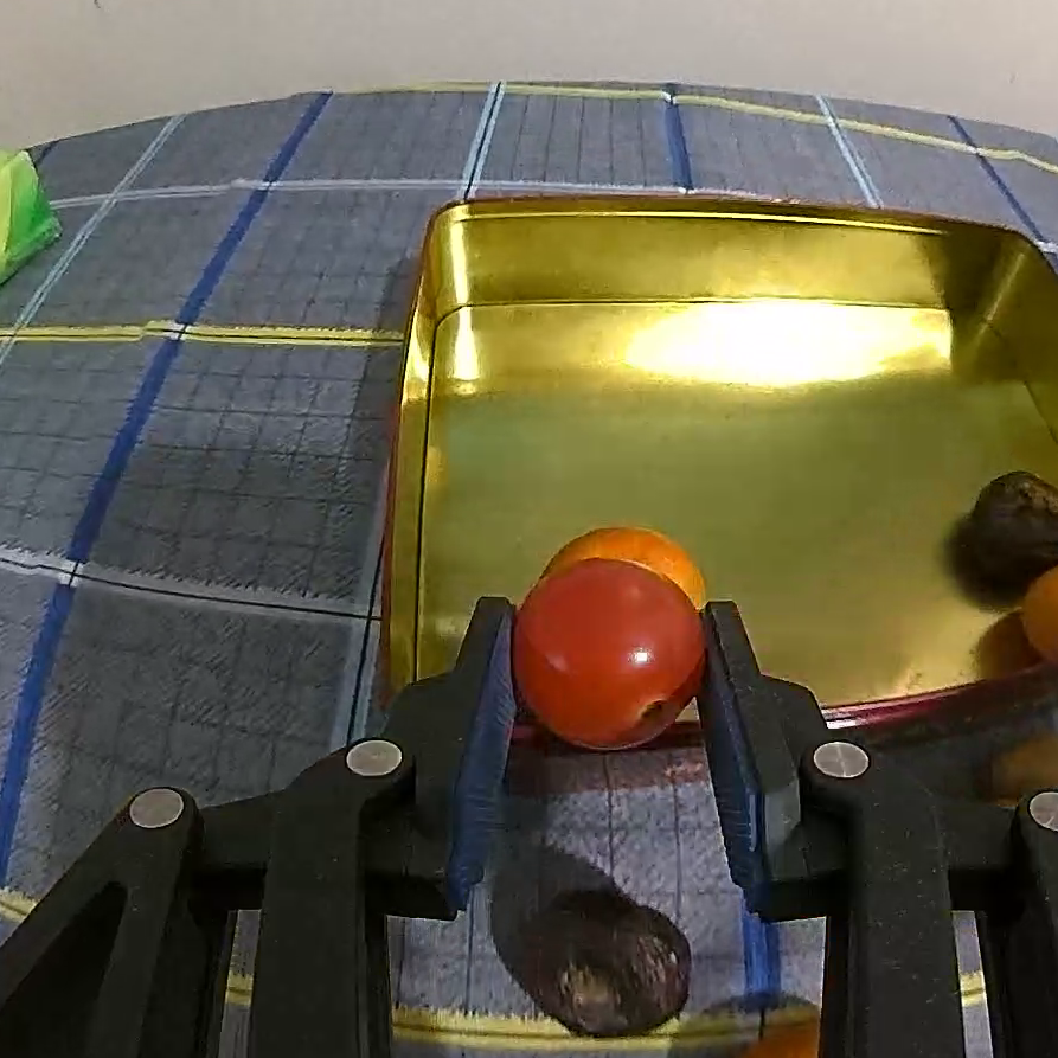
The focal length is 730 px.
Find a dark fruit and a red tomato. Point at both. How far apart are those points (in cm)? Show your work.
Dark fruit: pixel (602, 963), depth ≈ 12.0 cm
Red tomato: pixel (609, 642), depth ≈ 10.1 cm
Offset in the image plane ≈ 7.8 cm
Depth offset = 12.0 - 10.1 = 1.9 cm
Total distance = √(offset in the image plane² + depth offset²) = √(7.8² + 1.9²) = 8.0 cm
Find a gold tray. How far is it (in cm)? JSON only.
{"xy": [793, 391], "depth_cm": 25.8}
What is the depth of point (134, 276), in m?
0.281
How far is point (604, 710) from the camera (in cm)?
10.0
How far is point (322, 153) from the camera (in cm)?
35.0
